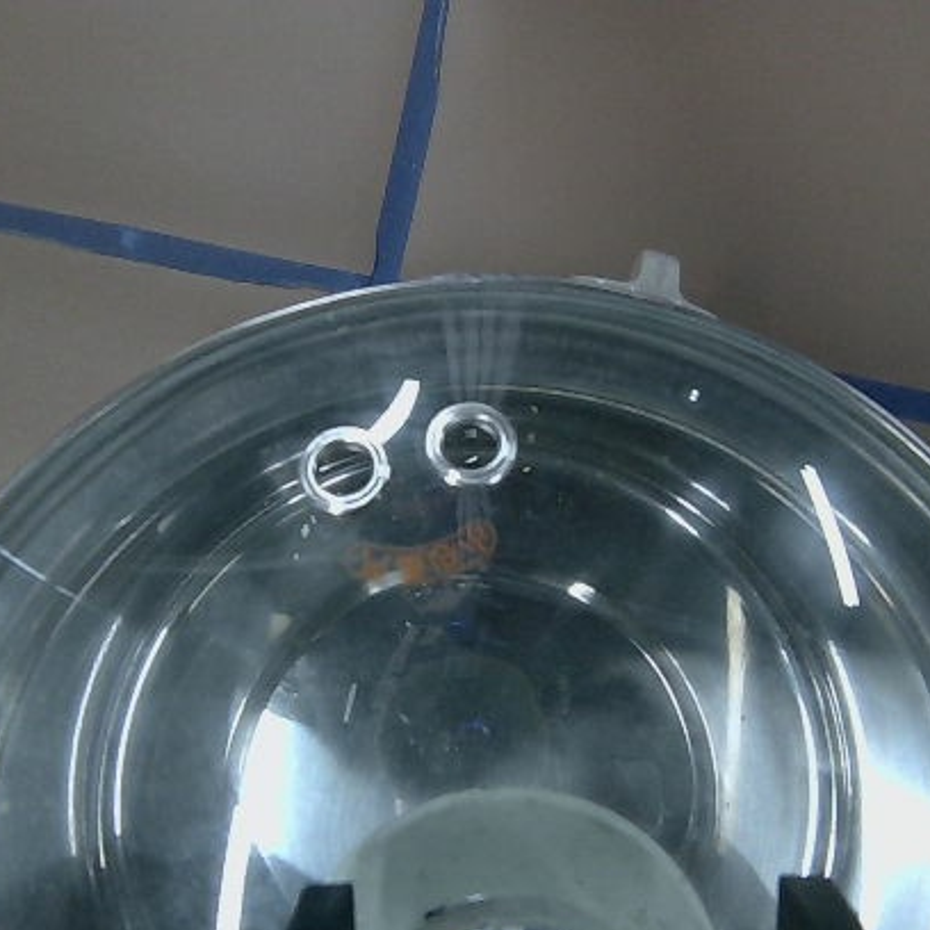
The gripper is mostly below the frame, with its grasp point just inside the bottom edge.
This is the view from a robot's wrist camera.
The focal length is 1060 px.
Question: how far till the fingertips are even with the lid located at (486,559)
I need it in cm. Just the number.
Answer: 5.7

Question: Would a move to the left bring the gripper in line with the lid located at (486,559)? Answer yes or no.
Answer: yes

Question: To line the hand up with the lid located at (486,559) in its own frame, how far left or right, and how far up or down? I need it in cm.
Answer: 1.2 left and 4.9 up

